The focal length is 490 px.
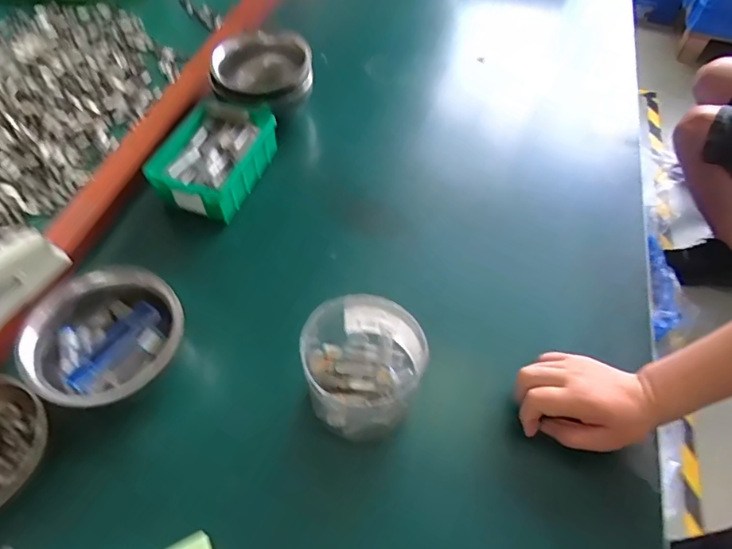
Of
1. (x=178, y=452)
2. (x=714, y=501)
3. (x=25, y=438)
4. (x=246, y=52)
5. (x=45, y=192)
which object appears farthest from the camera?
(x=714, y=501)

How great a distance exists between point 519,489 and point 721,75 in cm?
120.0

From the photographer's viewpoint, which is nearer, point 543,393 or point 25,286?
point 543,393

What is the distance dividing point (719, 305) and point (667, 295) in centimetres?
26.5

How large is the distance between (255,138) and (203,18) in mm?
333

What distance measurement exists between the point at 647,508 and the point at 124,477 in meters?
0.477

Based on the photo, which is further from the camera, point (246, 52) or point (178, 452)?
point (246, 52)

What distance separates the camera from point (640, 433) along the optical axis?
15.83 inches

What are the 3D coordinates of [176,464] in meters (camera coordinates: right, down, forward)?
(-0.194, 0.194, 0.507)

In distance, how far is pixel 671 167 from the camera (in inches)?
54.51

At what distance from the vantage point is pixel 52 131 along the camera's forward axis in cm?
60.9

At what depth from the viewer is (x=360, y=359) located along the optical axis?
0.452m

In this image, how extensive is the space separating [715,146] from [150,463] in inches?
50.29

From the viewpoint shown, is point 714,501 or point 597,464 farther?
point 714,501

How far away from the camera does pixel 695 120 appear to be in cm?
113.7

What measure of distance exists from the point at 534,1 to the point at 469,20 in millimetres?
184

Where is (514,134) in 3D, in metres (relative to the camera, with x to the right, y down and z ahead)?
(0.273, -0.257, 0.910)

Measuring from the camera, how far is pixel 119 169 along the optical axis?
0.572 metres

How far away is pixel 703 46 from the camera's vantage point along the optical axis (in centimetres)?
182.4

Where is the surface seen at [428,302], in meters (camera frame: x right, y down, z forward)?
(0.129, 0.059, 1.025)

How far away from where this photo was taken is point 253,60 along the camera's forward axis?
0.646m

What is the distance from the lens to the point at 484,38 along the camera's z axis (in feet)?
3.770

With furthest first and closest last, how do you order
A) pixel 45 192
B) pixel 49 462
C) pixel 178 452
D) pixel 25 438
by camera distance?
1. pixel 45 192
2. pixel 178 452
3. pixel 49 462
4. pixel 25 438
